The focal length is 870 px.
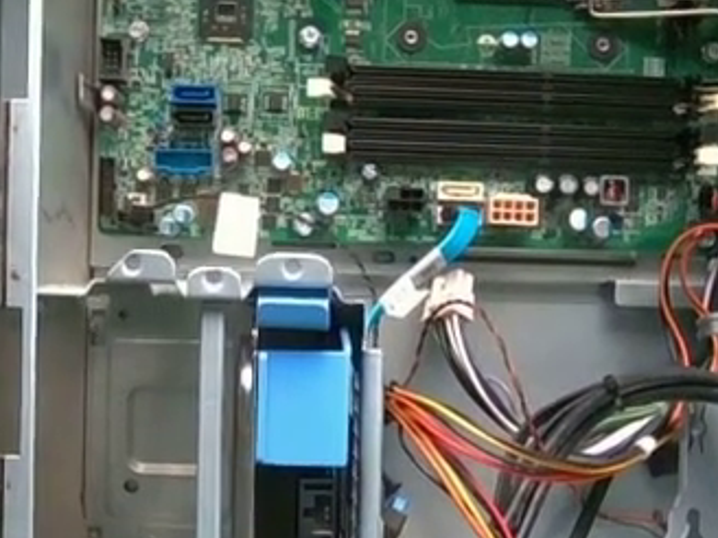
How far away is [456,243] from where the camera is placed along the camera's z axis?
11.56 inches

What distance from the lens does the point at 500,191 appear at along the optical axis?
338 mm

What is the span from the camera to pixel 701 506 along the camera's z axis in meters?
0.30

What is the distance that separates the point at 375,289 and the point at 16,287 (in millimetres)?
185

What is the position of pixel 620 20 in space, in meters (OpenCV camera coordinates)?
(0.101, -0.096, 0.346)

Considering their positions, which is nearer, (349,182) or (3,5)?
(3,5)

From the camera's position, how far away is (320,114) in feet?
1.10

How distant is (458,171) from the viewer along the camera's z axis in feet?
1.11

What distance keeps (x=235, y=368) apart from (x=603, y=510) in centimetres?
21.5

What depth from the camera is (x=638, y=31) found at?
1.137 ft

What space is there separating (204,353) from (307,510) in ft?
0.14

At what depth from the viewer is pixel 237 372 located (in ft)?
0.67

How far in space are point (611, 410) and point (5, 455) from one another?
20.4cm

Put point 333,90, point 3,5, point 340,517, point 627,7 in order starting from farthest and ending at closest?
point 627,7 > point 333,90 > point 340,517 > point 3,5

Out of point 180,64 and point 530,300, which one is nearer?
point 180,64

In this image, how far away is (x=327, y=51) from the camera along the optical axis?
338 millimetres

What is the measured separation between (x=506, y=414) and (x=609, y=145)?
0.11m

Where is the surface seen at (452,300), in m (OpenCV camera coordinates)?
(0.034, 0.012, 0.324)

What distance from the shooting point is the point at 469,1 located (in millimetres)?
342

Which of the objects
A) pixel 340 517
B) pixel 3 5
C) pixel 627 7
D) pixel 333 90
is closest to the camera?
pixel 3 5

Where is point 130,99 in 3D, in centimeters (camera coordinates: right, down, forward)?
(-8.8, -6.5, 33.1)

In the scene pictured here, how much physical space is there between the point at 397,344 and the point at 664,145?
0.420ft

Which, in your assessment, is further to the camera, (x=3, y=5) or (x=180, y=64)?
(x=180, y=64)
